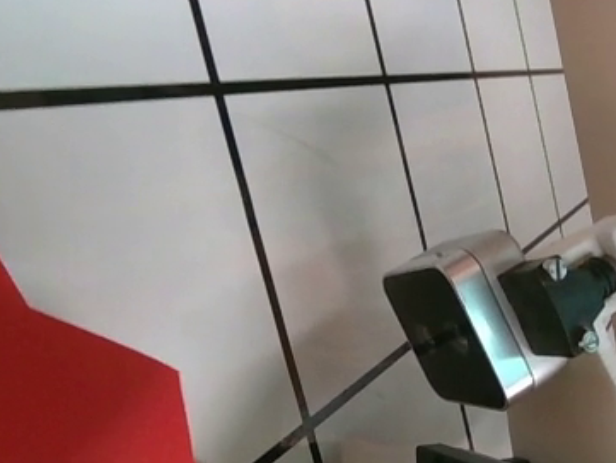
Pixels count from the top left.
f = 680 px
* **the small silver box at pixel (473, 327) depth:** 15.4 cm
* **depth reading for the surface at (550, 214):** 42.5 cm
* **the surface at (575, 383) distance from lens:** 16.1 cm
